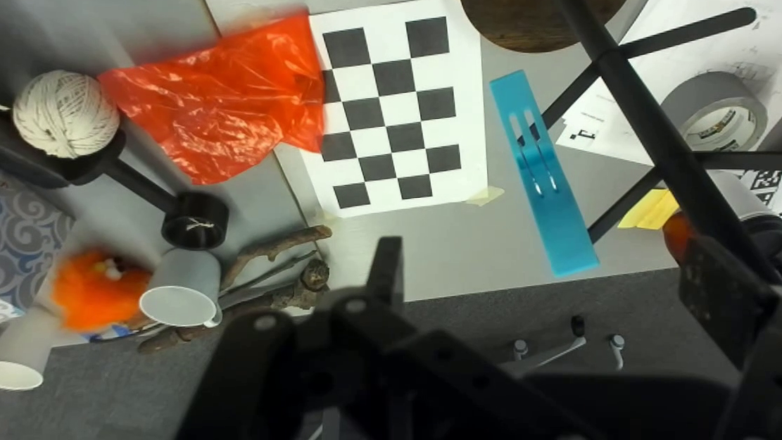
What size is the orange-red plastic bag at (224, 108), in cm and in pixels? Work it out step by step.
Actual span ≈ 18.4 cm
Endpoints: (147, 132), (322, 78)
Span in the image = √((322 − 147)² + (132 − 78)²) = 183 px
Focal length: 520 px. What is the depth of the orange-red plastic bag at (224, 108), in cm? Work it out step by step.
Distance from the camera = focal length × actual span / span in the image = 520 × 18.4 / 183 = 52.3 cm
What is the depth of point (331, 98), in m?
0.548
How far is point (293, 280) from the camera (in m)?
0.734
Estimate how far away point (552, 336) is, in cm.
222.2
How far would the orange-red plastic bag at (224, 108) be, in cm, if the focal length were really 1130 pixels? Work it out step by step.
Distance from the camera = focal length × actual span / span in the image = 1130 × 18.4 / 183 = 113.6 cm
